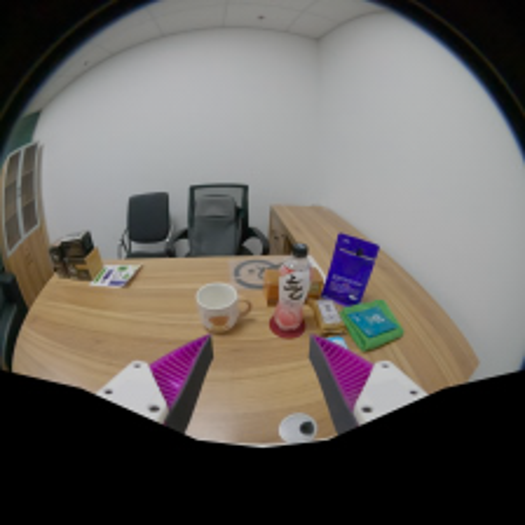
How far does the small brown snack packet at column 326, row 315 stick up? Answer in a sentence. Its top is 1.3 inches up.
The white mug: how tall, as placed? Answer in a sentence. I'd say 3.5 inches.
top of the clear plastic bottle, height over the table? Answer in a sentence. It reaches 8.2 inches.
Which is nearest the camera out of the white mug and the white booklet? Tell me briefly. The white mug, I think.
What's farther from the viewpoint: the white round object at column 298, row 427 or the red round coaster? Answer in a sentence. The red round coaster is further.
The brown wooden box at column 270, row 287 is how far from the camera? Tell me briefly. 20.3 inches from the camera.
